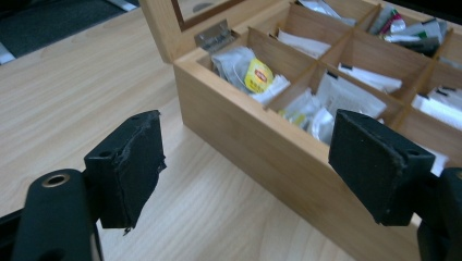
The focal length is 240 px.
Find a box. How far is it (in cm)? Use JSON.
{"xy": [270, 148], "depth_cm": 15.8}
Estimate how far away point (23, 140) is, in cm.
21.5
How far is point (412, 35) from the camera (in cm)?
23.5
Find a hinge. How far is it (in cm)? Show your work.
Position in the image: (214, 38)
Opposite edges: (208, 28), (219, 48)
Size in pixels = sqrt((219 - 208)^2 + (48 - 28)^2) = 23 px
True size ≈ 1.9 cm
Depth = focal length * true size / size in pixels = 240 * 1.9 / 23 = 19.8 cm
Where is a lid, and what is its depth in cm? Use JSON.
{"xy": [175, 27], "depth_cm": 17.2}
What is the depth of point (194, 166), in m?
0.208
